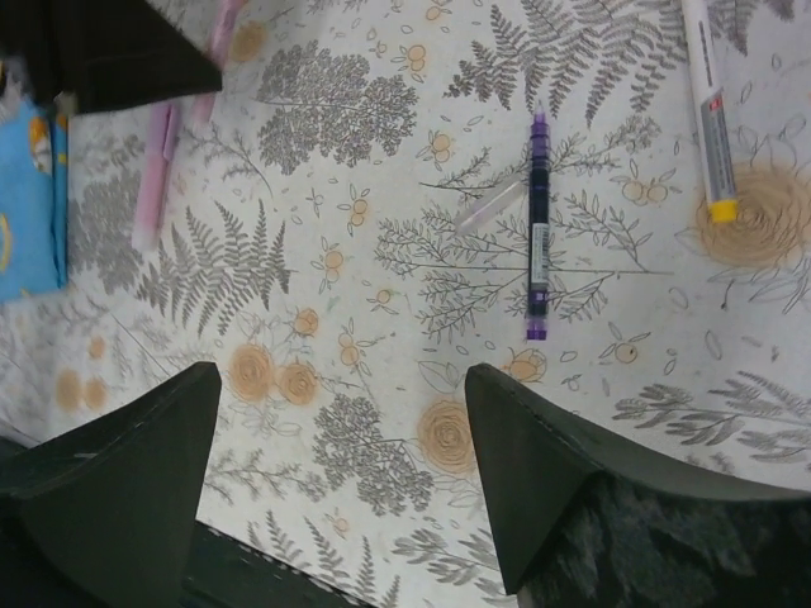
> If the white pen at pixel (707, 89) and the dark blue pen at pixel (539, 132) were both pushed rightward across the camera's view, which of the dark blue pen at pixel (539, 132) or the white pen at pixel (707, 89) would be in the lead?
[A] the dark blue pen
[B] the white pen
[B] the white pen
> Should a person facing the camera turn right to look at the lilac cap at pixel (535, 323)?
[A] yes
[B] no
[B] no
> If a spotlight sweeping sideways lit the white pen at pixel (707, 89) first and then the lilac cap at pixel (535, 323), which way was it moving, left or right?
[A] right
[B] left
[B] left
> Cropping away the half of the image with the yellow cap at pixel (725, 208), which half would be kept, right or left?
[A] left
[B] right
[A] left
> If sunlight bounced off a mirror at the dark blue pen at pixel (539, 132) and landed on the yellow cap at pixel (725, 208), which way in the frame would the reflected light travel, right or left?
[A] right
[B] left
[A] right
> If the photo is rotated 90 degrees clockwise, which ends up farther right: the lilac cap at pixel (535, 323) or the dark blue pen at pixel (539, 132)?
[A] the dark blue pen
[B] the lilac cap
[A] the dark blue pen
